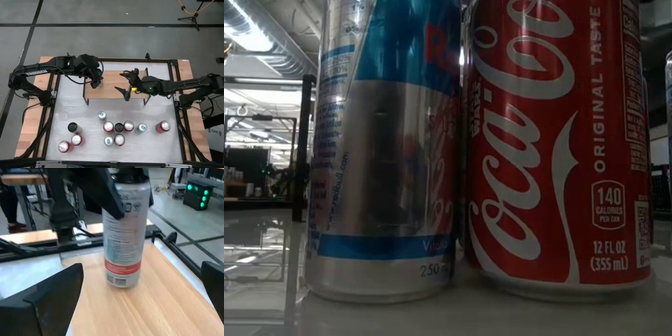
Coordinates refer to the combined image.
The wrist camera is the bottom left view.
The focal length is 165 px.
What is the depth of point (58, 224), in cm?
50.8
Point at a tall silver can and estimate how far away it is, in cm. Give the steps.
Location: (125, 230)
Edges: (103, 228), (144, 234)
Apparent span = √((144 - 103)² + (234 - 228)²) = 41 px
Actual span ≈ 5.4 cm
Distance from the camera = focal length × actual span / apparent span = 165 × 5.4 / 41 = 21.7 cm
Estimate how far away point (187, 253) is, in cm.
200.5
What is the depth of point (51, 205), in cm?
50.4
